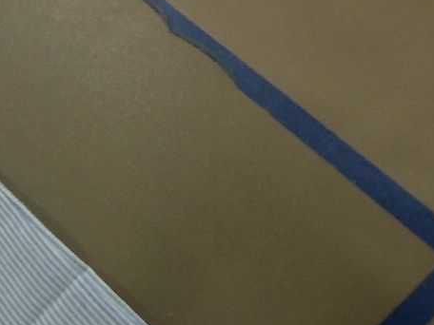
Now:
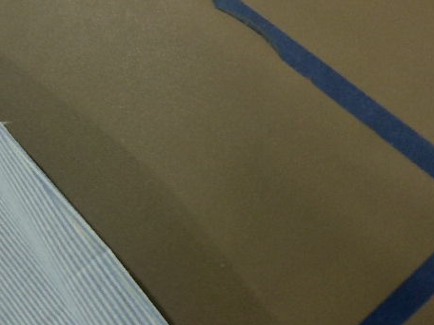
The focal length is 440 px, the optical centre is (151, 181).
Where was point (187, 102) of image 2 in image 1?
[138, 132]
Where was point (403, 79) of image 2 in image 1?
[366, 112]
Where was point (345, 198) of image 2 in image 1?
[304, 241]
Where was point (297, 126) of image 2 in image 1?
[254, 161]
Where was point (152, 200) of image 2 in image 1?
[98, 239]
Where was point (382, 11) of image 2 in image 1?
[344, 39]
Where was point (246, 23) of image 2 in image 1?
[201, 49]
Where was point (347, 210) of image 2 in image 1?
[307, 255]
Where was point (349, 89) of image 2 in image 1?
[309, 122]
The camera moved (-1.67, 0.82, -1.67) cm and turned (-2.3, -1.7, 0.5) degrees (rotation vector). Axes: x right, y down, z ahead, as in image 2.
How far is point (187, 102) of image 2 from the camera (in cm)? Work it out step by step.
In image 1: (138, 132)
Lens distortion: small
With the camera's turn undone = (138, 132) rotated by (2.3, 1.7, -0.5) degrees = (151, 114)
Parallax in x = 151 - 187 = -36 px
Pixels from centre = 151 - 151 = 0 px
Depth = (focal length * move right - pixels from centre * move ahead) / parallax = (440 * (-1.67) - 0 * (-1.67)) / (-36) = (-734.8 - 0) / (-36) = -734.8 / (-36) = 20.4 cm
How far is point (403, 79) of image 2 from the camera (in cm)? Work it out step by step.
In image 1: (366, 112)
Lens distortion: small
With the camera's turn undone = (366, 112) rotated by (2.3, 1.7, -0.5) degrees = (383, 91)
Parallax in x = 383 - 403 = -20 px
Pixels from centre = 383 - 151 = 232 px
Depth = (focal length * move right - pixels from centre * move ahead) / parallax = (440 * (-1.67) - 232 * (-1.67)) / (-20) = (-734.8 - (-387.44)) / (-20) = -347.36 / (-20) = 17.4 cm
